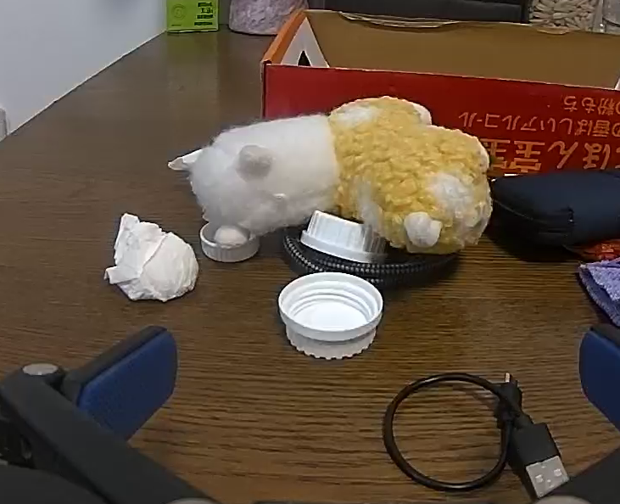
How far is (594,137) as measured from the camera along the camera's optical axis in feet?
1.177

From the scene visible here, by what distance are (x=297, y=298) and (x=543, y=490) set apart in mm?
123

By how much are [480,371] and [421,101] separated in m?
0.179

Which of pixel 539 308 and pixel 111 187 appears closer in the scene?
pixel 539 308

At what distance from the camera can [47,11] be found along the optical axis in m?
0.931

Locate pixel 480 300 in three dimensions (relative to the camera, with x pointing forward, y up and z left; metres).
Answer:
(0.283, -0.023, -0.077)

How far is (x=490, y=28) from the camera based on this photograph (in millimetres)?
547

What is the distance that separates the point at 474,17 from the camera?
2.474 feet

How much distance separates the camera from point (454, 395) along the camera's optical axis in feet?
0.754

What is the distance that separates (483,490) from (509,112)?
0.786 ft

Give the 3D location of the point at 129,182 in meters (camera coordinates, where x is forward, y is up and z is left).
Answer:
(0.392, 0.042, 0.116)

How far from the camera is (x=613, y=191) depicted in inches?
11.71

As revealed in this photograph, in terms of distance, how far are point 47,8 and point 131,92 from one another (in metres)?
0.516

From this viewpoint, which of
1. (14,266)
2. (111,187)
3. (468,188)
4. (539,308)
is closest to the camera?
(468,188)

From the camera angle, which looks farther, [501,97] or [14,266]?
[501,97]

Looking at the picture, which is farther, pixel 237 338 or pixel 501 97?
pixel 501 97

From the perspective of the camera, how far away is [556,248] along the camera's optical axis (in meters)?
0.320

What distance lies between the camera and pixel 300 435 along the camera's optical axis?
0.699 ft

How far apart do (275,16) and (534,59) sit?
1.239ft

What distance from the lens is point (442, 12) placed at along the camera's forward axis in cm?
75.8

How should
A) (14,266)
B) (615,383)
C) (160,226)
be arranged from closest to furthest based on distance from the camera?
(615,383)
(14,266)
(160,226)

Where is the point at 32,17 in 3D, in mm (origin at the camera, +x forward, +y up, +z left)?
(939, 375, 476)

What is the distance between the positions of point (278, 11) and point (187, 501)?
31.57 inches
